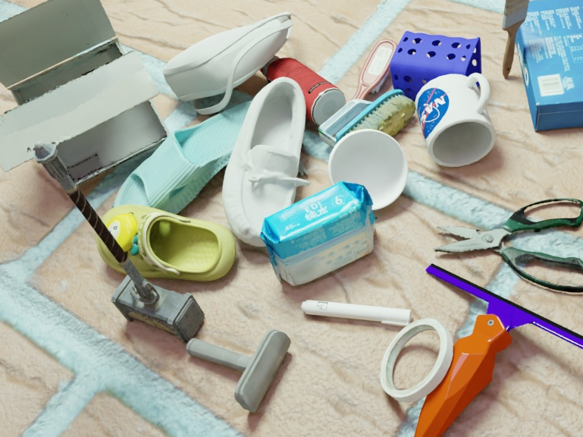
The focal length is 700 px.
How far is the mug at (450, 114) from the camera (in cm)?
93.6
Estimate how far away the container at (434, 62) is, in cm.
102.1
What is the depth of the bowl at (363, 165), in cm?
91.5
